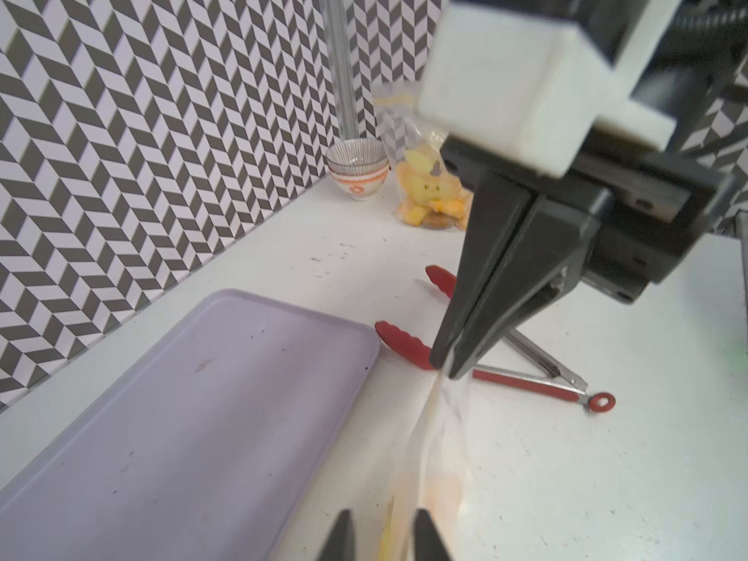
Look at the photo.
Please give the three-axis offset from the jaws to the bare lilac tray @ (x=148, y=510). In m, please. Answer in a sentence.
Travel 0.184 m to the left, 0.187 m down and 0.132 m forward.
